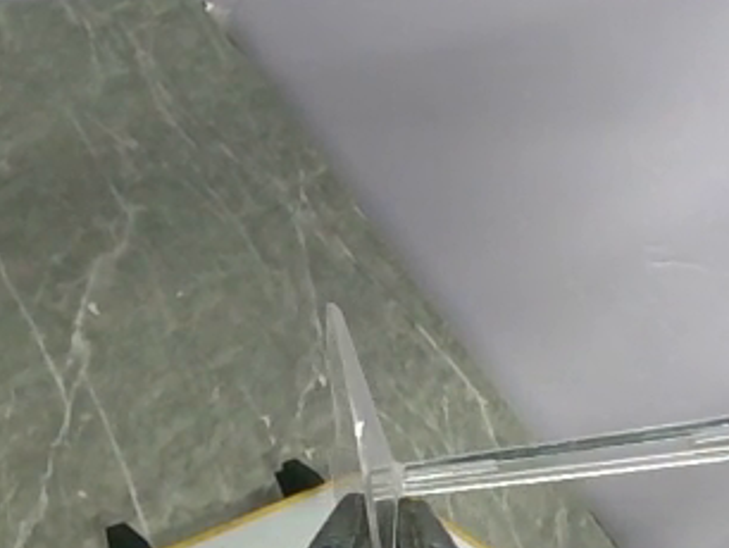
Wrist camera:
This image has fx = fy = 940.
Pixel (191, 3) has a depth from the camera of 0.935m.
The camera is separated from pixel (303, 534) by 0.594m.
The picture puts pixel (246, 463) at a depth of 0.656m.
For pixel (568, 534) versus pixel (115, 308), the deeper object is pixel (568, 534).
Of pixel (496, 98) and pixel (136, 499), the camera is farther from pixel (496, 98).
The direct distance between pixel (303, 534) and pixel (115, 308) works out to 0.209m.
